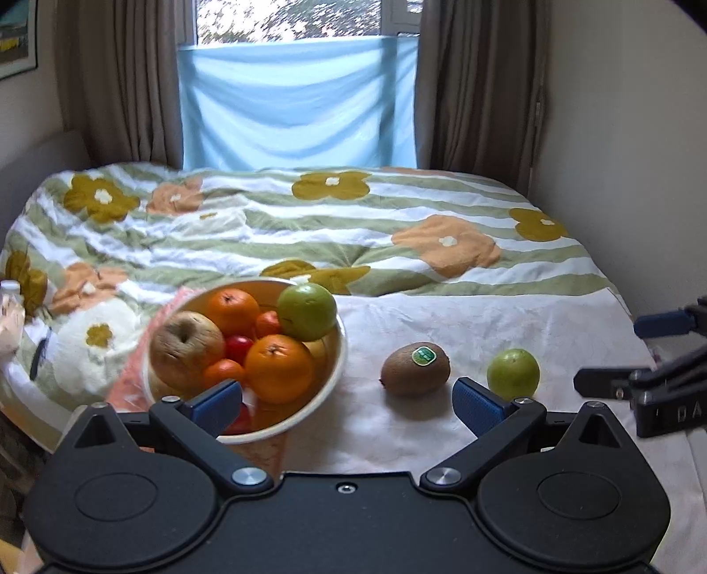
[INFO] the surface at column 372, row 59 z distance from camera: 115 centimetres
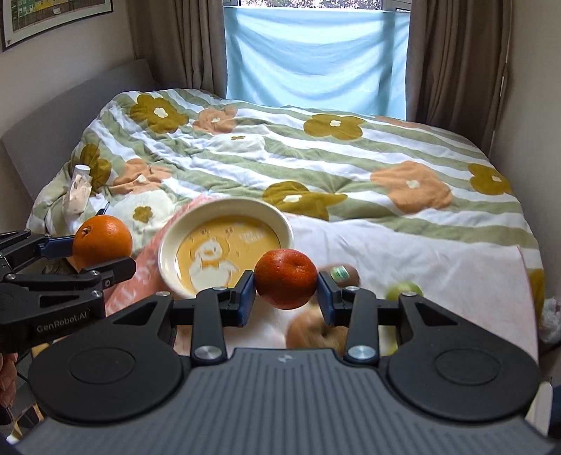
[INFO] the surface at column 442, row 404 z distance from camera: 3 centimetres
